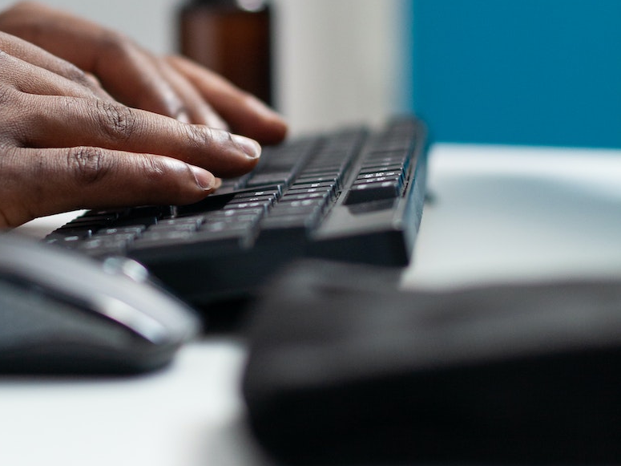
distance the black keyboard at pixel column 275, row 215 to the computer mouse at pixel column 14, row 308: 12.3cm
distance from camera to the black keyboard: 69.3cm
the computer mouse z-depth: 60.4cm
